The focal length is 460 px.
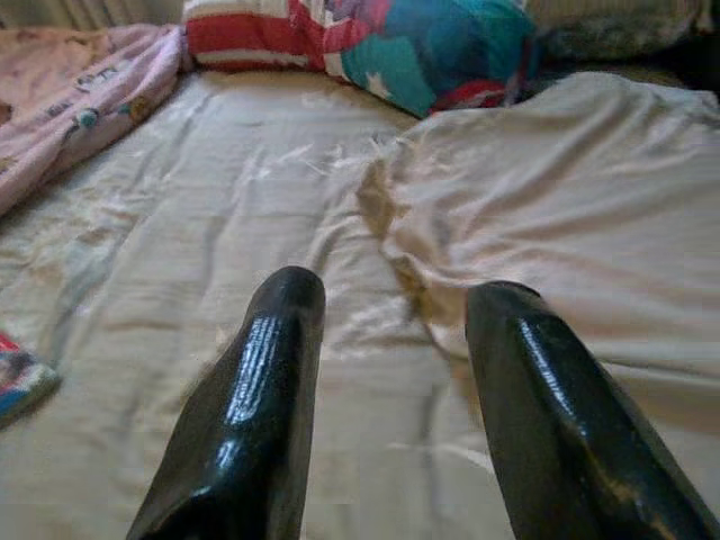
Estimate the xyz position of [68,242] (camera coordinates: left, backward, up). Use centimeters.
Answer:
(42.5, -64.6, 3.9)

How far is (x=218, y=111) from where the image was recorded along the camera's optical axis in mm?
904

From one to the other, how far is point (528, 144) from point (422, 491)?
387 mm

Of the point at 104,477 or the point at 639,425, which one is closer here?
the point at 639,425

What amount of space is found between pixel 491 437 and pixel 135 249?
0.636 meters

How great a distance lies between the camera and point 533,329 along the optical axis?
75mm

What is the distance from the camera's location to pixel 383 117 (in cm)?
81.3

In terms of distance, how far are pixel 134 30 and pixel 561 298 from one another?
4.302 feet

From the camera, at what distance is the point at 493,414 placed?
87 mm

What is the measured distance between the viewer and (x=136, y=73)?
94.7cm

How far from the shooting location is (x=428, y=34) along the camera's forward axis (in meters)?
0.669

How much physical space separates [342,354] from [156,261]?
0.993ft

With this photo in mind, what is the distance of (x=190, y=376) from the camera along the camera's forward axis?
18.12 inches

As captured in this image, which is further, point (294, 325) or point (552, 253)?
point (552, 253)

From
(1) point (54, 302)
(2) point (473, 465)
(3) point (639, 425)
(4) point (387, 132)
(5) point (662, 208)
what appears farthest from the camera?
(4) point (387, 132)

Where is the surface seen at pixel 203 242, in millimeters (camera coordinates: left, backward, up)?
(222, -623, 37)

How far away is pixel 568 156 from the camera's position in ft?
1.617

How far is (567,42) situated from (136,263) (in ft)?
2.653

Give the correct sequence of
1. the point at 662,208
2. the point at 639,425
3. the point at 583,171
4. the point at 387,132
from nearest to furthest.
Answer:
the point at 639,425, the point at 662,208, the point at 583,171, the point at 387,132

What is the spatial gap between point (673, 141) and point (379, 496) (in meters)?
0.459

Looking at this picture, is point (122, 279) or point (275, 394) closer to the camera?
point (275, 394)

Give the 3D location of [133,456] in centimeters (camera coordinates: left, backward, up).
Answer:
(20.6, -40.1, -16.5)

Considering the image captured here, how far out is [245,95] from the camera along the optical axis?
0.943 meters
